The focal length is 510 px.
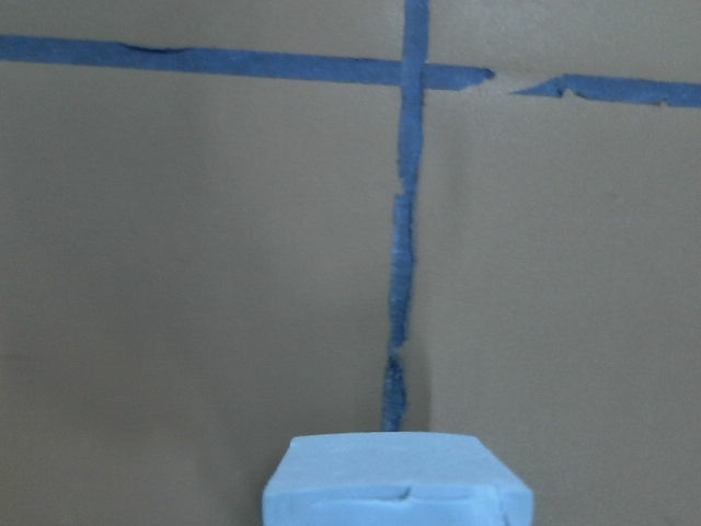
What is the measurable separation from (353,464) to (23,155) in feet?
0.528

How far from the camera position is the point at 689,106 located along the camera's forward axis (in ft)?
0.666

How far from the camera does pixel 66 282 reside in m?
0.186

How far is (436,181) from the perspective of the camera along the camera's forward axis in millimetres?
196

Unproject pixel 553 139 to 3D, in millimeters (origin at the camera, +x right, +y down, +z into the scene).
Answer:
(79, -49, 200)

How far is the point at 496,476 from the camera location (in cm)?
14.0

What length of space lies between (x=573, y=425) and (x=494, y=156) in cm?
10.8

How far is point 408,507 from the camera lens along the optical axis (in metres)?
0.132

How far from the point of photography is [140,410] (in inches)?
7.29

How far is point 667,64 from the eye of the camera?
0.667ft

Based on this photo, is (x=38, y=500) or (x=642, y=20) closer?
(x=38, y=500)

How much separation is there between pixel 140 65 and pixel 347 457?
15.8 cm

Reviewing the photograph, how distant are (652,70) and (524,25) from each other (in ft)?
0.180

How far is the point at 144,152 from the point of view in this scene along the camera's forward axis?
19.0 cm

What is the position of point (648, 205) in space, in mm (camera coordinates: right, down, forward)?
(117, -24, 200)

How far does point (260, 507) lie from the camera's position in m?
0.185

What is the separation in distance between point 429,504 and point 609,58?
18.1 cm

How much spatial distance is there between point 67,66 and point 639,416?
25.5 cm

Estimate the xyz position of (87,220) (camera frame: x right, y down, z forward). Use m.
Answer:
(-0.097, -0.017, 0.187)
